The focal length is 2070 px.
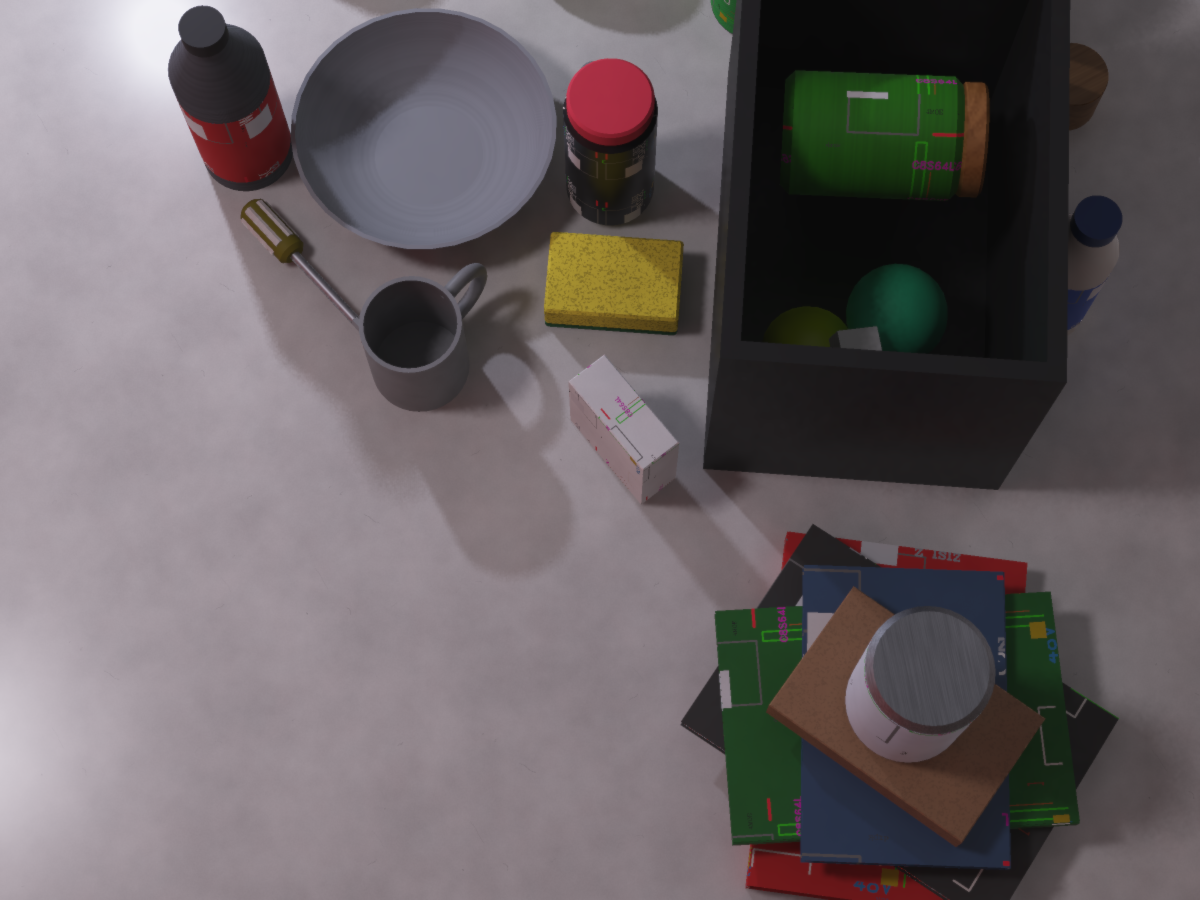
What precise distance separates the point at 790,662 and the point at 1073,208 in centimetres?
39.8

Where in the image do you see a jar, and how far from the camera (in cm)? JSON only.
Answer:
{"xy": [883, 136], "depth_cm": 127.4}

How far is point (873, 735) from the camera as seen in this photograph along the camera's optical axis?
1.230 meters

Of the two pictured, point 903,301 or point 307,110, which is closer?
point 903,301

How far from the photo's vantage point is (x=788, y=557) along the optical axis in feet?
4.490

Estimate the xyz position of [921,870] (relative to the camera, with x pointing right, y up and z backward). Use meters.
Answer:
(0.201, -0.262, -1.294)

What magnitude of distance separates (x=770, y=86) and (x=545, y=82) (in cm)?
16.7

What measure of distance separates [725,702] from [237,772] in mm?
320

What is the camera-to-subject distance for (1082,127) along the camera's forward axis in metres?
1.483

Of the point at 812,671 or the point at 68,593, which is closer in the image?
the point at 812,671

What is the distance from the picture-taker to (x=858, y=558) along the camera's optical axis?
4.444 feet

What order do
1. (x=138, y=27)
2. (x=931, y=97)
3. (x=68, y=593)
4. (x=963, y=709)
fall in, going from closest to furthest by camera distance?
(x=963, y=709) < (x=931, y=97) < (x=68, y=593) < (x=138, y=27)

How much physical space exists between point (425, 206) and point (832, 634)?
427 millimetres

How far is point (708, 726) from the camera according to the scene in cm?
132.2

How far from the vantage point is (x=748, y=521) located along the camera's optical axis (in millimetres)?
1396

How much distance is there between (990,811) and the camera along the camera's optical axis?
1284mm

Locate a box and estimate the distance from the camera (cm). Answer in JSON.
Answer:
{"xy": [623, 429], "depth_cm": 133.1}

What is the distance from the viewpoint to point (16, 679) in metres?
1.365

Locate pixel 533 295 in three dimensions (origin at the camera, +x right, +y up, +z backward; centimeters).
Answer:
(-4.6, 10.8, -144.6)
